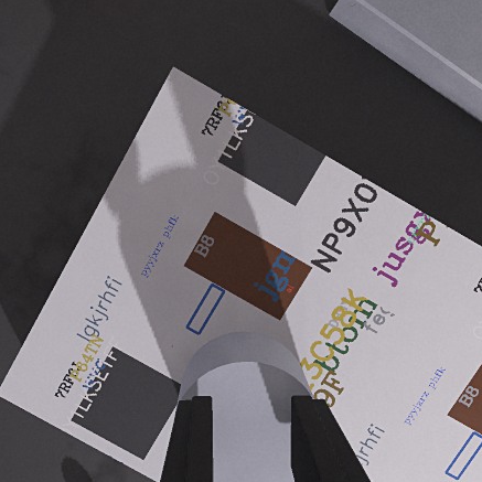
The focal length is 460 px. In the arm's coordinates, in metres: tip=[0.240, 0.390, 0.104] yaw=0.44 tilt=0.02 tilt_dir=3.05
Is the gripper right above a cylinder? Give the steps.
Cylinder: at (247, 408)
Spot straight below the gripper: (250, 421)
Error right in the image: about -0.001 m
Error up in the image: about 0.005 m
Image right, in the arm's axes = (cos(yaw), sin(yaw)) = (cos(0.44), sin(0.44)) = (0.905, 0.426)
Image up, in the arm's axes = (-sin(yaw), cos(yaw)) = (-0.426, 0.905)
Move = error right * image right + error up * image up = -0.001 * (0.905, 0.426) + 0.005 * (-0.426, 0.905) = (-0.003, 0.004) m
New position = tip + move = (0.240, 0.390) + (-0.003, 0.004) = (0.237, 0.394) m
Length of the move = sqrt((-0.003)^2 + 0.004^2) = 0.005 m
Lined up (within 0.02 m)? 0.005 < 0.02, so yes
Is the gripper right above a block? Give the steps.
Block: at (469, 42)
Spot straight below the gripper: (250, 421)
Error right in the image: about 0.081 m
Error up in the image: about 0.124 m
Image right, in the arm's axes = (cos(yaw), sin(yaw)) = (cos(0.44), sin(0.44)) = (0.905, 0.426)
Image up, in the arm's axes = (-sin(yaw), cos(yaw)) = (-0.426, 0.905)
Move = error right * image right + error up * image up = 0.081 * (0.905, 0.426) + 0.124 * (-0.426, 0.905) = (0.020, 0.147) m
New position = tip + move = (0.240, 0.390) + (0.020, 0.147) = (0.260, 0.537) m
Length of the move = sqrt(0.020^2 + 0.147^2) = 0.148 m
Lined up (within 0.02 m)? 0.148 >= 0.02, so no
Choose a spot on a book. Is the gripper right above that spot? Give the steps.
Book: at (306, 278)
Spot straight below the gripper: (250, 421)
Error right in the image: about 0.022 m
Error up in the image: about 0.040 m
Image right, in the arm's axes = (cos(yaw), sin(yaw)) = (cos(0.44), sin(0.44)) = (0.905, 0.426)
Image up, in the arm's axes = (-sin(yaw), cos(yaw)) = (-0.426, 0.905)
Move = error right * image right + error up * image up = 0.022 * (0.905, 0.426) + 0.040 * (-0.426, 0.905) = (0.003, 0.046) m
New position = tip + move = (0.240, 0.390) + (0.003, 0.046) = (0.243, 0.436) m
Length of the move = sqrt(0.003^2 + 0.046^2) = 0.046 m
Lined up (within 0.02 m)? 0.046 >= 0.02, so no
